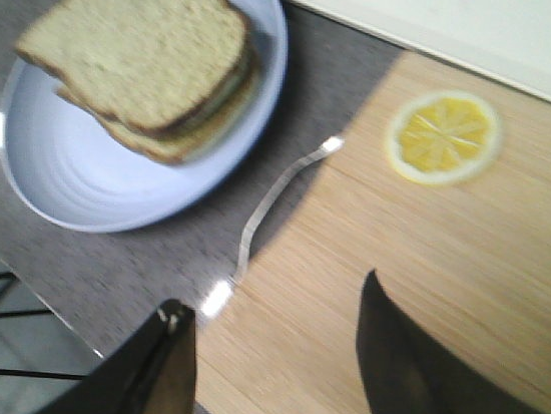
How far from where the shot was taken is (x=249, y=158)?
330 mm

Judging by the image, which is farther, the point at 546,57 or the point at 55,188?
the point at 55,188

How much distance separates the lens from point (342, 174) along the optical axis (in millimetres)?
289

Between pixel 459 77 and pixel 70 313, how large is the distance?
0.292 metres

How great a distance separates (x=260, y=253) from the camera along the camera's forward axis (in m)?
0.300

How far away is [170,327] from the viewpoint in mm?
96

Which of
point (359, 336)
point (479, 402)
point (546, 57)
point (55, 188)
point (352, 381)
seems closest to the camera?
point (479, 402)

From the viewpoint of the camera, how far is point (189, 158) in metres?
0.325

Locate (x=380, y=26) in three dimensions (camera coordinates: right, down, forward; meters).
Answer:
(0.067, -0.116, 0.319)

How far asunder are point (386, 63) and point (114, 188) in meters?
0.205

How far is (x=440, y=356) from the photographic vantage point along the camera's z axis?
8.4 centimetres

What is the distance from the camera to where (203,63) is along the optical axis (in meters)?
0.301

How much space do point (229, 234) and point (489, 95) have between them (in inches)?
6.79

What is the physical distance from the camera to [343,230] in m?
0.280

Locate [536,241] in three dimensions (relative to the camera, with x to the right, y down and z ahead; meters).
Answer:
(0.129, 0.017, 0.249)

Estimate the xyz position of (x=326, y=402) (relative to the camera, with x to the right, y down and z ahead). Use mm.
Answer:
(26, 101, 260)

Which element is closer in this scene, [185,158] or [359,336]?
[359,336]

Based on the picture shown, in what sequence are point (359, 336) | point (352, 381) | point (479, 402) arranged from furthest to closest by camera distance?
point (352, 381) > point (359, 336) > point (479, 402)

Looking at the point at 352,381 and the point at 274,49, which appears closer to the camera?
the point at 352,381

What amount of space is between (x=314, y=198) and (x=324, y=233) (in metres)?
0.022

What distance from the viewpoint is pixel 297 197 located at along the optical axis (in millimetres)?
303

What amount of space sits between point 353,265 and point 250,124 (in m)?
0.111

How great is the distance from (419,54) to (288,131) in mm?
92
